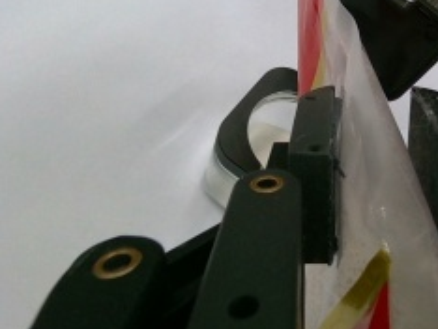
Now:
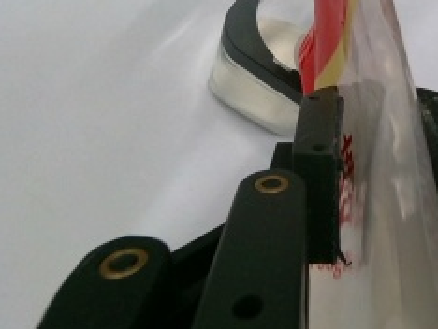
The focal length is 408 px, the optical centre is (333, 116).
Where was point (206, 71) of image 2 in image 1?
[200, 172]
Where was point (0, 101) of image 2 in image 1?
[3, 197]
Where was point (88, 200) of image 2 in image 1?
hidden
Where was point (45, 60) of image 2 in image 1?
[51, 158]
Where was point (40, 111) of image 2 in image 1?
[38, 207]
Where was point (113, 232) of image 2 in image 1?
out of view
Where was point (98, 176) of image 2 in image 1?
hidden
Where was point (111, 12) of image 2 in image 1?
[118, 113]
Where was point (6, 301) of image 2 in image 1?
out of view
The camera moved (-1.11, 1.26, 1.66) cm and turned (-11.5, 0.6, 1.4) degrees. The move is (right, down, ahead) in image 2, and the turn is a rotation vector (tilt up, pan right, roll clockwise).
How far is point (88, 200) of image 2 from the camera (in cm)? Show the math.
In image 1: hidden, so can't triangulate
Depth ~ 22.6 cm
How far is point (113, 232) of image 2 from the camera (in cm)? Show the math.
In image 1: out of view, so can't triangulate
Depth ~ 22.7 cm
